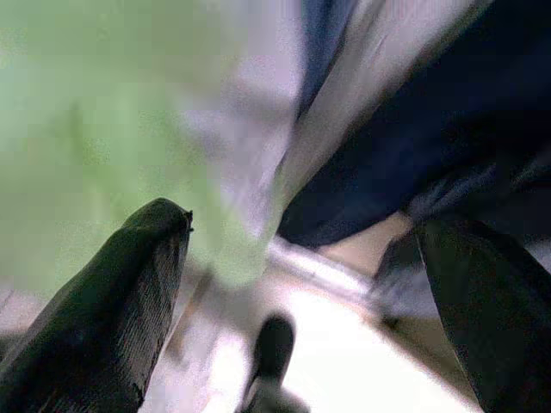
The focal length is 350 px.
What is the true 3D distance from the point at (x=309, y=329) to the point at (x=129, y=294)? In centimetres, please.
66.8 centimeters.

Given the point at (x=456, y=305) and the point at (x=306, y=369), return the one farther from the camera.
The point at (x=306, y=369).

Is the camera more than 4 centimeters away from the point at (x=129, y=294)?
Yes.

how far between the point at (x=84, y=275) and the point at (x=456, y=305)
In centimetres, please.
8.2 centimeters.

